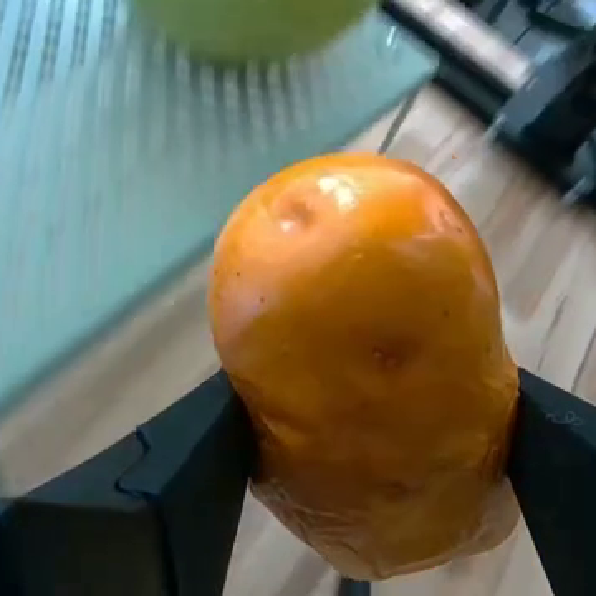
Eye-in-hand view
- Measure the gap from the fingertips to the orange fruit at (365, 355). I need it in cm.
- 3.2 centimeters.
